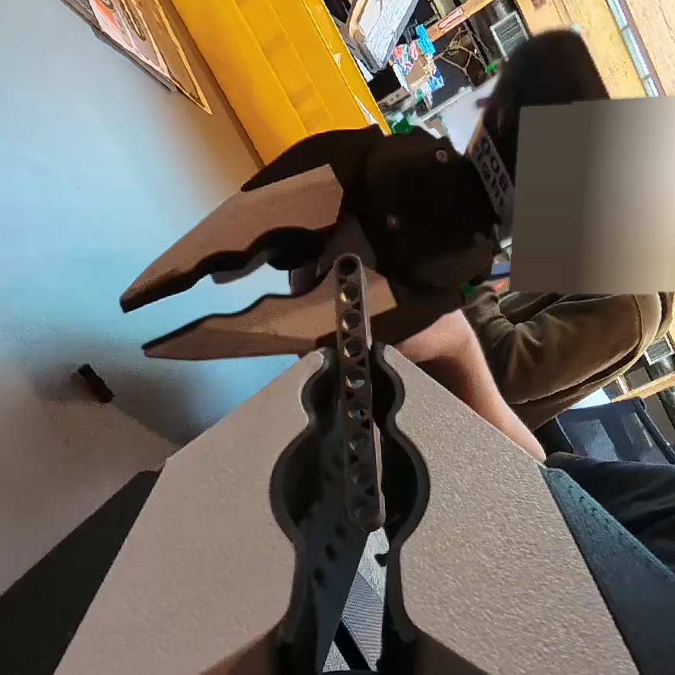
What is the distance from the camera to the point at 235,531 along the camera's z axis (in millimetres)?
83

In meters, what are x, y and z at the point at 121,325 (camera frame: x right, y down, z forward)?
(-0.093, -0.002, 0.273)

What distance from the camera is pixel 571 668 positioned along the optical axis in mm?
62

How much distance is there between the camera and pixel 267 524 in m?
0.083

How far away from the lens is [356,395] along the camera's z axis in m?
0.141

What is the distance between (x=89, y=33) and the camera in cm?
40.1

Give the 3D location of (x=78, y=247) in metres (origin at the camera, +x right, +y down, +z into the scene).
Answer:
(-0.110, -0.035, 0.274)

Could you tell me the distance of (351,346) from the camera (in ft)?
0.495

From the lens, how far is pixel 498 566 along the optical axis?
2.95 inches

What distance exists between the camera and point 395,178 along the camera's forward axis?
10.75 inches

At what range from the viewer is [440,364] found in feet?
1.055
